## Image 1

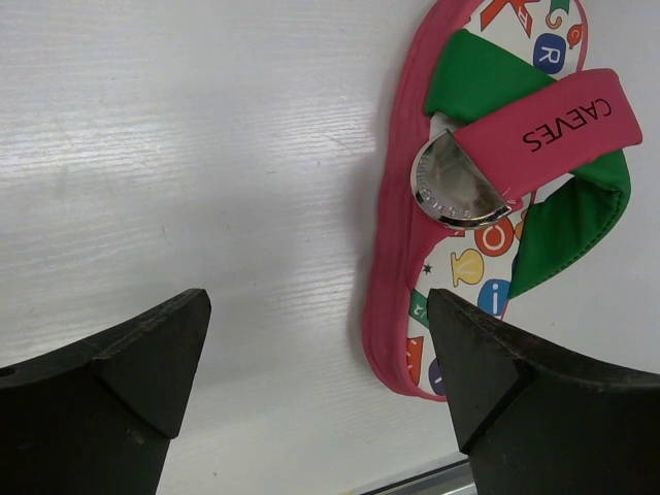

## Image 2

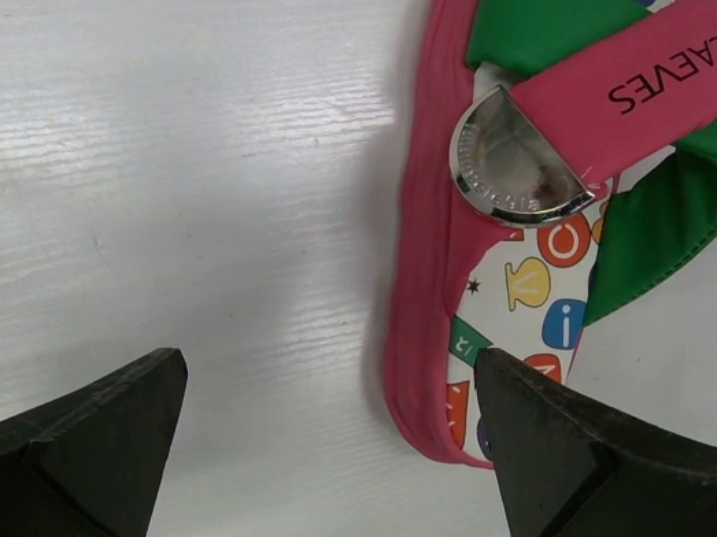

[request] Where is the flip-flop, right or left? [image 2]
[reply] right
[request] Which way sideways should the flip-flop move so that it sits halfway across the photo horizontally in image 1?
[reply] left
